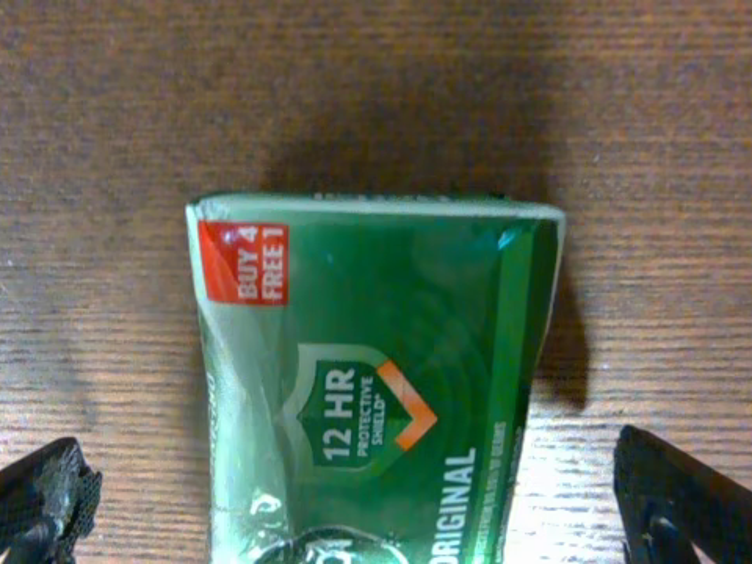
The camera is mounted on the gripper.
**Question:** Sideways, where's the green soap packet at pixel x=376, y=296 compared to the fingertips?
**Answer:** right: 0.3 inches

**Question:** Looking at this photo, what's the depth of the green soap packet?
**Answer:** 2.8 inches

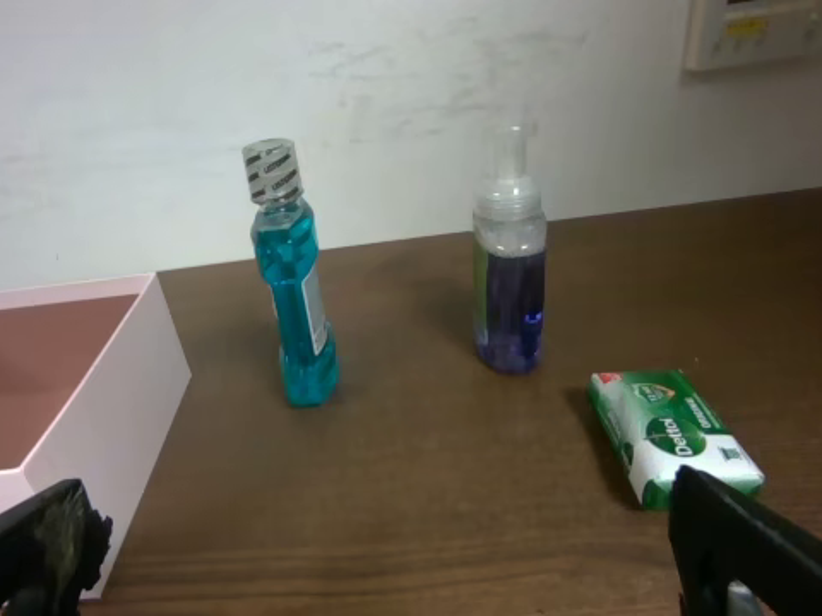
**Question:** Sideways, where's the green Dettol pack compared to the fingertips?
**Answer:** right: 6.3 inches

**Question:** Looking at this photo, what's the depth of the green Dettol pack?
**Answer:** 11.3 inches

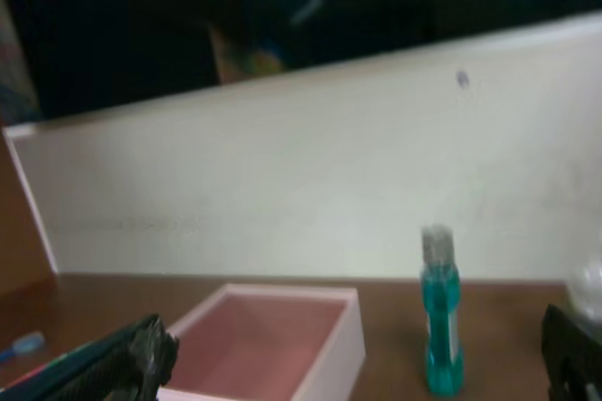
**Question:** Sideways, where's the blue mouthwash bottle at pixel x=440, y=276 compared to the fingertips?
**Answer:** right: 3.8 inches

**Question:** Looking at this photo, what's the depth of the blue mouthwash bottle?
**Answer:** 13.9 inches

